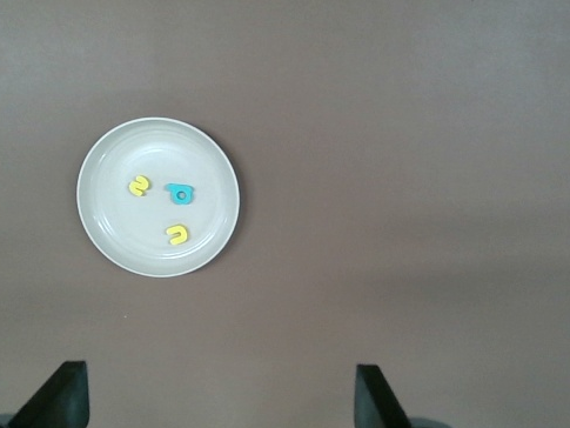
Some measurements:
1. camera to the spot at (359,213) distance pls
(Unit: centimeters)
roughly 58.7cm
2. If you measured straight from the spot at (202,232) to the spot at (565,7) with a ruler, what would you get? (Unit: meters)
roughly 0.508m
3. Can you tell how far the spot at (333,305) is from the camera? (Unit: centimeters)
roughly 61.1cm
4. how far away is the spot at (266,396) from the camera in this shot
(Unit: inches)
roughly 25.1in
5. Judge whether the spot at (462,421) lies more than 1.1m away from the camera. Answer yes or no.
no
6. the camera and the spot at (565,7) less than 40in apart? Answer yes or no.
yes
